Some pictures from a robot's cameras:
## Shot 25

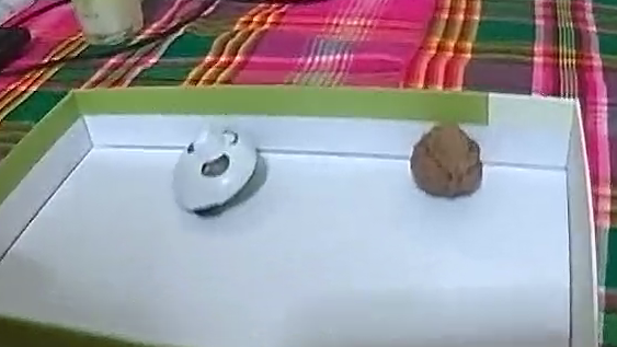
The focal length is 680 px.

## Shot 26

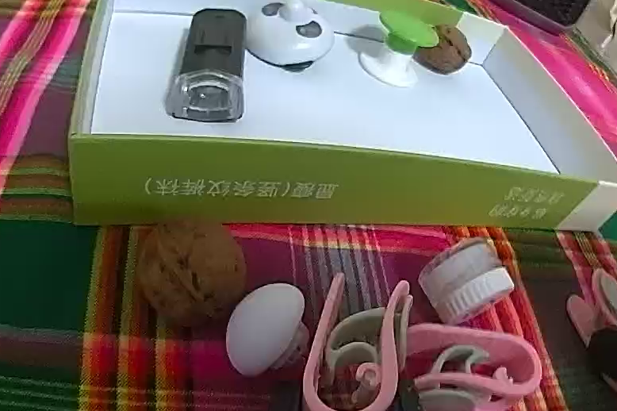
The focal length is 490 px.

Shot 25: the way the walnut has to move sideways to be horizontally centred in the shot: left.
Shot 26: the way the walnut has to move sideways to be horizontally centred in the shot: left.
